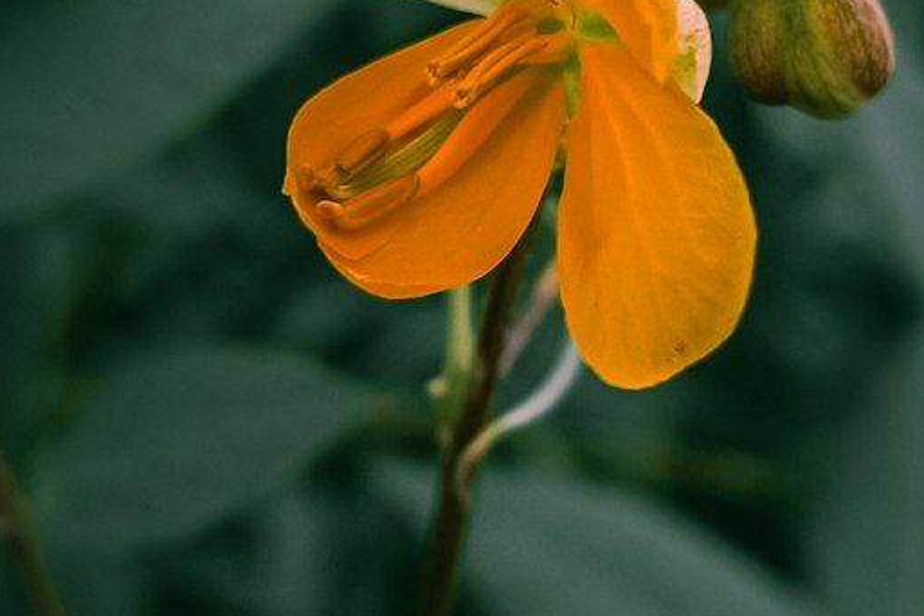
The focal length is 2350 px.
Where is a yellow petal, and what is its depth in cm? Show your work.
Position in the image: (649, 226)
Opposite edges: (627, 51), (663, 380)
Apparent span = sqrt((663 - 627)^2 + (380 - 51)^2) = 331 px
Actual span ≈ 2.0 cm
Depth = focal length * actual span / apparent span = 2350 * 2.0 / 331 = 14.2 cm
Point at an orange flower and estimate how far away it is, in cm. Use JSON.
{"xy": [503, 96], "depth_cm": 16.3}
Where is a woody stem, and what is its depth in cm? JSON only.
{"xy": [445, 552], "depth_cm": 15.7}
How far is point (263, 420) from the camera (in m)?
0.211
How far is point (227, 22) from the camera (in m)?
0.202
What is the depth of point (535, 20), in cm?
16.5
